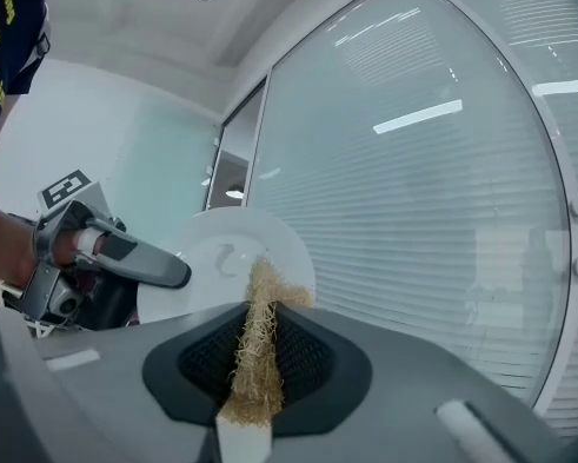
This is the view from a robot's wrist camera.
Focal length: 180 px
Q1. Find the distance between pixel (134, 133) and the camera.
A1. 106.7 centimetres

Q2. Is pixel (380, 277) at a shallower depth than pixel (270, 283)?
A2. no

Q3. Pixel (406, 213) or pixel (132, 147): which one is farther away from the camera?
A3. pixel (132, 147)

